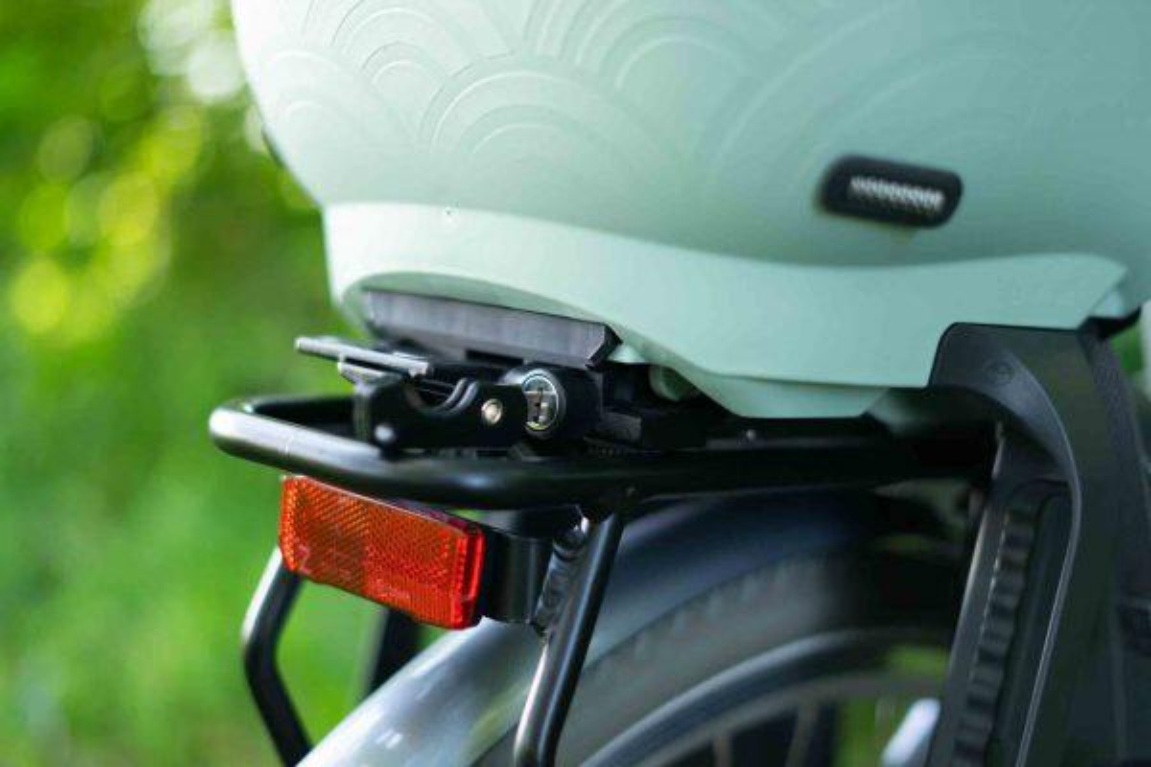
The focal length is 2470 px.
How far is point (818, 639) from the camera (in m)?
1.067
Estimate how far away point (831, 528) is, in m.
1.077
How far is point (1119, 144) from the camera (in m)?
0.959
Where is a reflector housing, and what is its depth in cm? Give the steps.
Position in the image: (384, 551)
Edges: (281, 512), (478, 587)
Size in the image = √((478 − 281)² + (587 − 512)²) = 211 px
Physical size ≈ 8.3 cm
Depth = focal length × physical size ÷ size in the image = 2470 × 8.3 ÷ 211 = 97.2 cm
